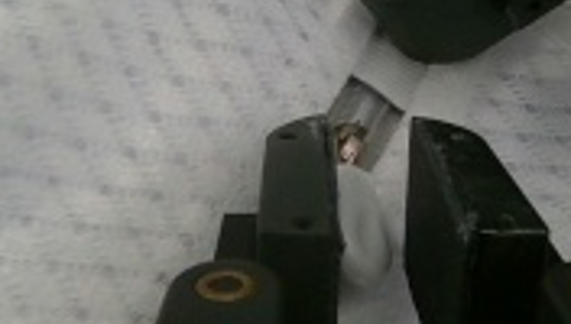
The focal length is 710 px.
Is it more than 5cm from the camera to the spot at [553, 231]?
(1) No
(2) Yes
2
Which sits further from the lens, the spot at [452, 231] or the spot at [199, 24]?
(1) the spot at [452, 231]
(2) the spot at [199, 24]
2
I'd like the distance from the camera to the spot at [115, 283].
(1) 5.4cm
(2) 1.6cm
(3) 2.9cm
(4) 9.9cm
4
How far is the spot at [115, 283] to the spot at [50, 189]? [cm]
1.7cm
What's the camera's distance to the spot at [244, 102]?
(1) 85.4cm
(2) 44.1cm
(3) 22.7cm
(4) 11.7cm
4
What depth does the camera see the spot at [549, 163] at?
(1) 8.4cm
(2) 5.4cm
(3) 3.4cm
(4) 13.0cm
4
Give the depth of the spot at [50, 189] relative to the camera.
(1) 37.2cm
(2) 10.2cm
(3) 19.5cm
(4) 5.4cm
2
